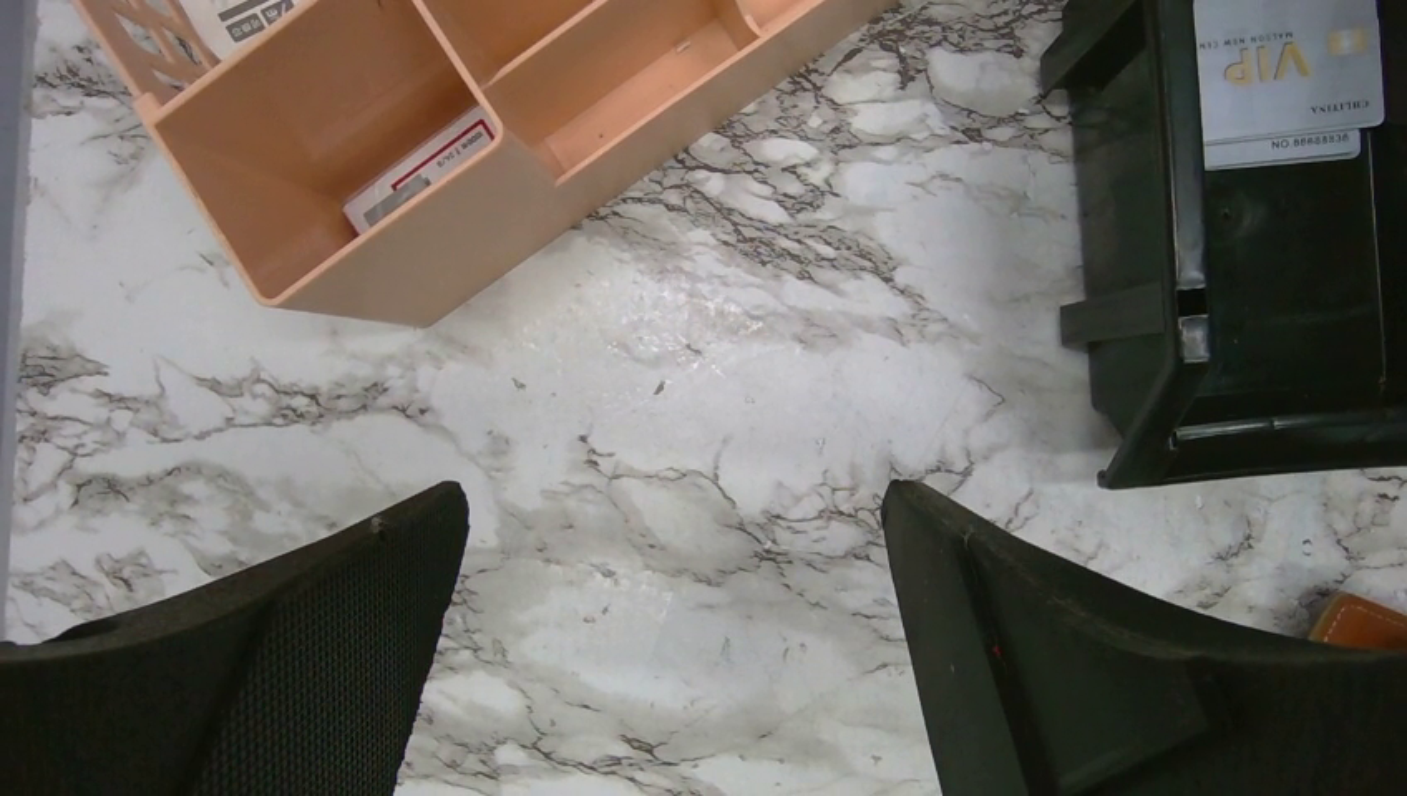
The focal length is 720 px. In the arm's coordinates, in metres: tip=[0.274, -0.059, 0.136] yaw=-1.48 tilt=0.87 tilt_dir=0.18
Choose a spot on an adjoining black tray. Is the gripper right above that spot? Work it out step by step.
Adjoining black tray: at (1238, 324)
Where the gripper would land: (719, 453)
Gap right in the picture: about 0.186 m
Gap up in the picture: about 0.047 m
Picture right, in the arm's axes = (cos(yaw), sin(yaw)) = (cos(-1.48), sin(-1.48)) = (0.091, -0.996)
Picture up, in the arm's axes = (-sin(yaw), cos(yaw)) = (0.996, 0.091)
Move = gap right * picture right + gap up * picture up = 0.186 * (0.091, -0.996) + 0.047 * (0.996, 0.091) = (0.064, -0.181) m
Target = tip + move = (0.274, -0.059) + (0.064, -0.181) = (0.338, -0.240) m
Distance to move = sqrt(0.064^2 + (-0.181)^2) = 0.192 m
Lined up (within 0.02 m)? 0.192 >= 0.02, so no
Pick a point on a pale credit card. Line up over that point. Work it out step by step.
Pale credit card: at (1286, 50)
Where the gripper would land: (719, 453)
Gap right in the picture: about 0.194 m
Gap up in the picture: about 0.140 m
Picture right, in the arm's axes = (cos(yaw), sin(yaw)) = (cos(-1.48), sin(-1.48)) = (0.091, -0.996)
Picture up, in the arm's axes = (-sin(yaw), cos(yaw)) = (0.996, 0.091)
Move = gap right * picture right + gap up * picture up = 0.194 * (0.091, -0.996) + 0.140 * (0.996, 0.091) = (0.157, -0.180) m
Target = tip + move = (0.274, -0.059) + (0.157, -0.180) = (0.431, -0.239) m
Distance to move = sqrt(0.157^2 + (-0.180)^2) = 0.239 m
Lined up already (within 0.02 m)? 0.239 >= 0.02, so no
